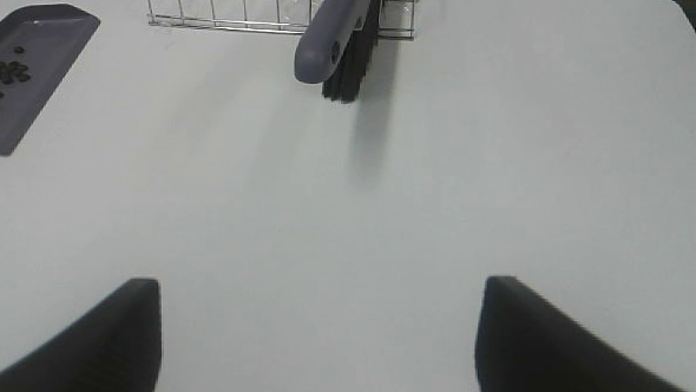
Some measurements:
Viewed through the wrist-mounted camera, the brush is displaced vertically from the gripper's boresight by 2.2 cm up.
Relative to my fingers, the brush is on my right.
The remaining forward travel before the fingers are even with the brush is 37.3 cm.
